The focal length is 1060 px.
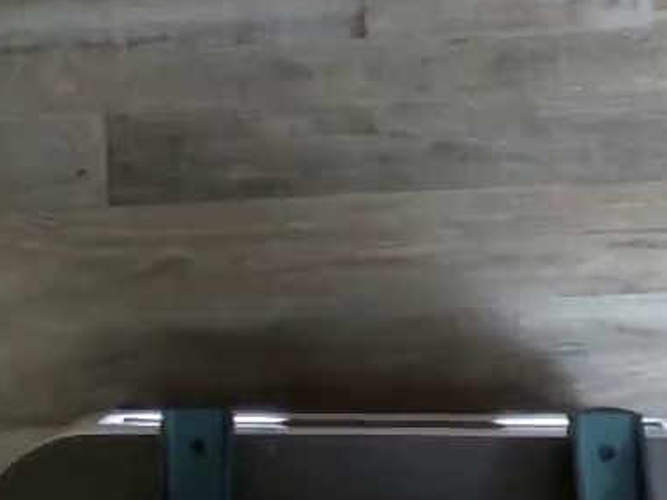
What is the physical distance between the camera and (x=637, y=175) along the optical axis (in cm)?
96.9

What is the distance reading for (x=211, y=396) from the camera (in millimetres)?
964

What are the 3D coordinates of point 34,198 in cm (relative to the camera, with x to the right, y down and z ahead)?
(-27.1, -4.7, 96.5)

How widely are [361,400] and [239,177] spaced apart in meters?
0.229

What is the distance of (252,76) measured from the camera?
966 millimetres

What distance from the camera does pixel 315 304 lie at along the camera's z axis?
0.964 metres

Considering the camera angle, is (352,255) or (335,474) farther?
(352,255)

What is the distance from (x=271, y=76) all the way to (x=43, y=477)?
0.455 metres

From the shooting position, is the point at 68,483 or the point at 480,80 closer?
the point at 68,483

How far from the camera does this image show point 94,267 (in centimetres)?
96.5

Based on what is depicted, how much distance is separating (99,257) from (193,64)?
0.639 ft

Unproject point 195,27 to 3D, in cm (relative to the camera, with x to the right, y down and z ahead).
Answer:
(-12.6, -20.4, 96.6)

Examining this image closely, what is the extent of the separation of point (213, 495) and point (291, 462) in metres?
0.052

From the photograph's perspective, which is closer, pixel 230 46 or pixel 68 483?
pixel 68 483

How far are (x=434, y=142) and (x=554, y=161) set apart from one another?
0.362 ft

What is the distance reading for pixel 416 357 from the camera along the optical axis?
3.162ft

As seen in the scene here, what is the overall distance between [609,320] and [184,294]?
383 millimetres

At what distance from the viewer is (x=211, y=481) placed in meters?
0.612

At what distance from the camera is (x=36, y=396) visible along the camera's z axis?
96.4 cm

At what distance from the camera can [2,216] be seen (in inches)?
38.00

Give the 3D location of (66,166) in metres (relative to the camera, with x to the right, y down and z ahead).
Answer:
(-0.243, -0.076, 0.965)
